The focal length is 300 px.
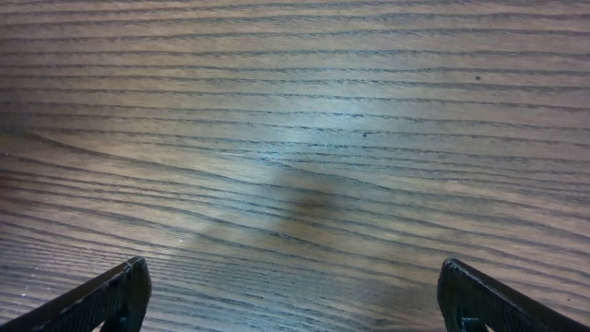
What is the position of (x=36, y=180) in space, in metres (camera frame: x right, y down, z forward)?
(-0.138, 0.008, 0.159)

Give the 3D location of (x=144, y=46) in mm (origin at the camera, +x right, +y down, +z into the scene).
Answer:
(-81, -64, 162)

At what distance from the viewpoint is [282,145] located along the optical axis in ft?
0.511

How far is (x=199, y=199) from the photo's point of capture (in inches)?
6.13

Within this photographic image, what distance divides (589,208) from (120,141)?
0.243 m

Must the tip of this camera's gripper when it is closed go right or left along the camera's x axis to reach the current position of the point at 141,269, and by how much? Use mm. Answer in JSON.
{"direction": "left", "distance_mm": 46}

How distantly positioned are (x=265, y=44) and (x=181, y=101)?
5.5 centimetres

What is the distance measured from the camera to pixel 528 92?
0.153 metres

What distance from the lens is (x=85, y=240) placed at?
156 millimetres

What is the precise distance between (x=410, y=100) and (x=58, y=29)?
196 mm

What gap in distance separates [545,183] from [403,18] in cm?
11.1

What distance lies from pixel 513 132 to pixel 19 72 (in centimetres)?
26.6

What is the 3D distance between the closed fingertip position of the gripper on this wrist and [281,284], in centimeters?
6.3

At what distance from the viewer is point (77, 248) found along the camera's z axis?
156mm

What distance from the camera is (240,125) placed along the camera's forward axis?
6.19 inches

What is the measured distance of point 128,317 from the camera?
0.274 feet

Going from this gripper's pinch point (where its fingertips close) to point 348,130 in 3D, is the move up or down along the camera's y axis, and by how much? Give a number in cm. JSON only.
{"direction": "up", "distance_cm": 5.3}

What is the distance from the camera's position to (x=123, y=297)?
0.265 ft

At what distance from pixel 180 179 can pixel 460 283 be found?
0.132m

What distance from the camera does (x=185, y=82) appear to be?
0.160m

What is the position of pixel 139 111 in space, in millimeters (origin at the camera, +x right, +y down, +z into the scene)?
(-82, -29, 160)

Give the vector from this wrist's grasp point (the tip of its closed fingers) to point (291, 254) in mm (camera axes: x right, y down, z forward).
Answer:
(0, 11, 58)
